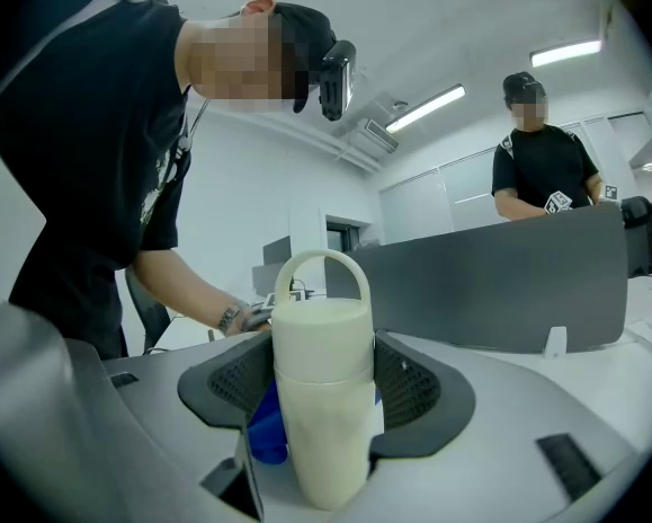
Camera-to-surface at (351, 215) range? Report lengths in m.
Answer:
roughly 2.59 m
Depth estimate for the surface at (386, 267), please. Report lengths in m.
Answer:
roughly 0.43 m
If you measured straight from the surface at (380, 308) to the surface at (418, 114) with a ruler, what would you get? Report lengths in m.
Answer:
roughly 2.23 m
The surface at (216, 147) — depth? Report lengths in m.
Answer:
roughly 1.46 m
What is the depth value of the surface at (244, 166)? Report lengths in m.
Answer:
roughly 1.65 m
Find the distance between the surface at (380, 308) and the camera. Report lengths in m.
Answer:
roughly 0.46 m
